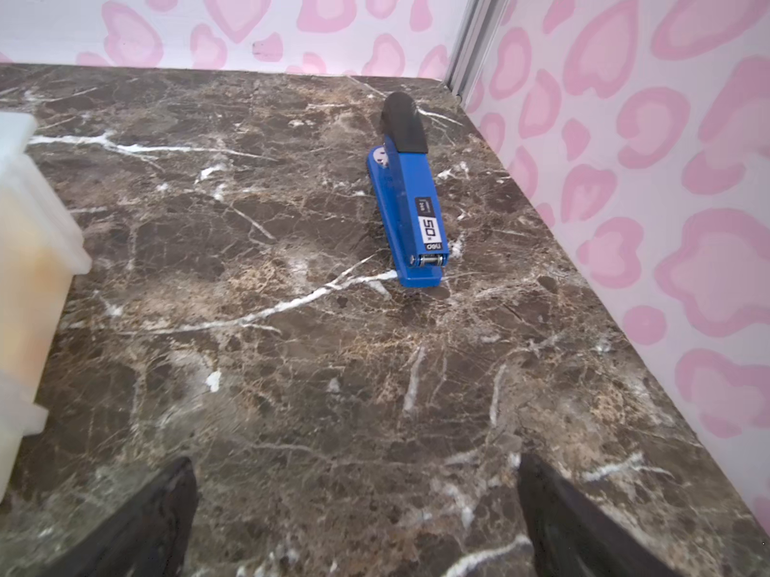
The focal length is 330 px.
From the jaws, how far left or right is the blue stapler at (398, 161), in cm? Write numbers in words.
right four centimetres
Robot self-check: advance 8.2 centimetres in gripper direction; still short of the blue stapler at (398, 161)?
yes
Compute the up-down displacement of the blue stapler at (398, 161) from the gripper's pointing axis in the gripper's own frame. I need it in cm. Write numbers in words.
up six centimetres
